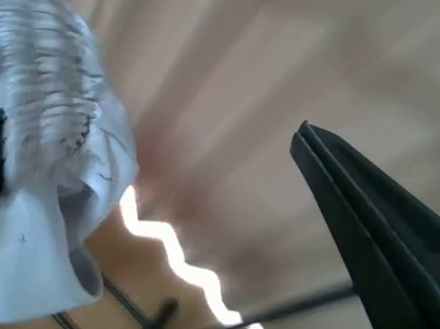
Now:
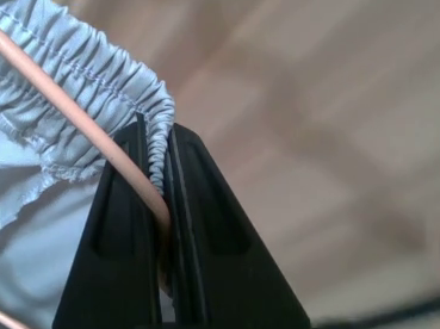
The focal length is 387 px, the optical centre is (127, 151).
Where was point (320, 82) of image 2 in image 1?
[397, 12]
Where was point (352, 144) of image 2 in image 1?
[437, 78]
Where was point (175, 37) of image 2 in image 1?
out of view
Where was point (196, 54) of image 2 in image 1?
out of view
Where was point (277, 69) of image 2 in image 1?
[346, 2]
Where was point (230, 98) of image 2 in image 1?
[295, 39]
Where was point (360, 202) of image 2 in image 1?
out of view
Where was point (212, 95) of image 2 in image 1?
[275, 39]
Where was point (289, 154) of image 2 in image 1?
[362, 95]
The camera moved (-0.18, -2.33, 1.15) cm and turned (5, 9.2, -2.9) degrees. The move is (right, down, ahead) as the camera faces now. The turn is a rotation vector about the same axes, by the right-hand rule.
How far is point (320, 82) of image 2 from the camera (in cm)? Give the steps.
Match in image 1: (397, 12)
Lens distortion: too large to triangulate
Estimated depth ≈ 60.0 cm
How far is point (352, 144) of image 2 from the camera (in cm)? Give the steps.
Match in image 1: (437, 78)
Lens distortion: too large to triangulate
Estimated depth ≈ 62.1 cm
